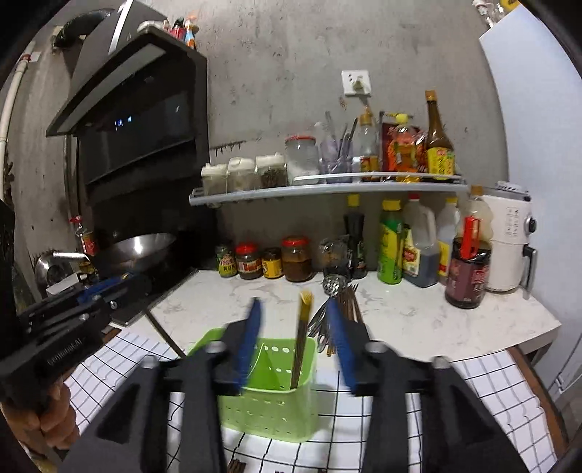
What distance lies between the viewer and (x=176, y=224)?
78.4 cm

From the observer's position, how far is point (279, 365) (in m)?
0.269

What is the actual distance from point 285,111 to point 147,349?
0.757 meters

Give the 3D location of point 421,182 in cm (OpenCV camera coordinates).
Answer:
(32.5, -17.0, 49.2)

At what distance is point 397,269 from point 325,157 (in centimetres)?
37.6

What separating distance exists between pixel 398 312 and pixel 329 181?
37.0 cm

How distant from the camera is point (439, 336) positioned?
0.368m

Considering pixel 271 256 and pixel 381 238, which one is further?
pixel 271 256

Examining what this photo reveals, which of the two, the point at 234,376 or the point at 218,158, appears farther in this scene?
the point at 218,158

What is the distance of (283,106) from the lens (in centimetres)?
60.5

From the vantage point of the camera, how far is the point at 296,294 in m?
0.618

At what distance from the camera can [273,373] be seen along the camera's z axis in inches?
10.79

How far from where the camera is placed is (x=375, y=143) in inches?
21.26

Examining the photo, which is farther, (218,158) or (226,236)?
(226,236)

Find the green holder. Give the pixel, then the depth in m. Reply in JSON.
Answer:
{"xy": [269, 411], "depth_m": 0.198}

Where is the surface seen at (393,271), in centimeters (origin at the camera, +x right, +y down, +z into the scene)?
(28.7, 6.5, 60.4)

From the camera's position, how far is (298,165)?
1.884 feet

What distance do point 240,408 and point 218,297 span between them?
456 millimetres

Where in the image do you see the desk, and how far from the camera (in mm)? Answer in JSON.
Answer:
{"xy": [418, 320], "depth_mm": 434}
